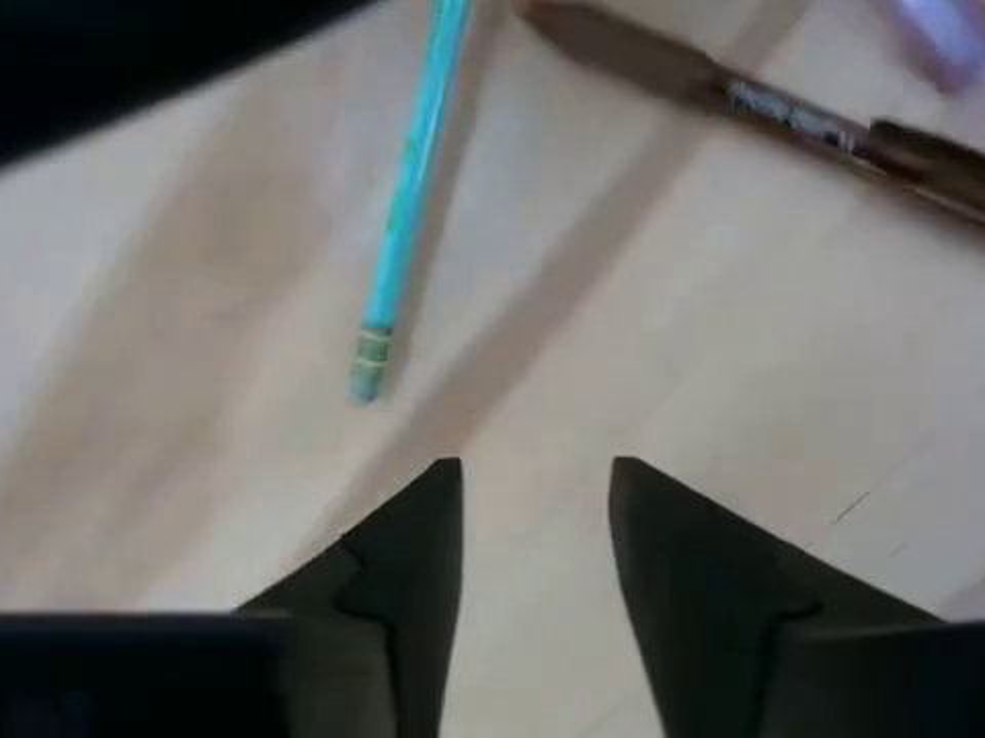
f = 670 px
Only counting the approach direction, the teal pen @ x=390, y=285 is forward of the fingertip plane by 69 mm.
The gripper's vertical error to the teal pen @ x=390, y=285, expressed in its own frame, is 19 mm up.
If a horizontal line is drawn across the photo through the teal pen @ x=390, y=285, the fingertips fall below it.
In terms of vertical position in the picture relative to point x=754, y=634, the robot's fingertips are further up.
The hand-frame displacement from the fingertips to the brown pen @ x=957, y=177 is 91 mm right, 47 mm up and 50 mm forward.
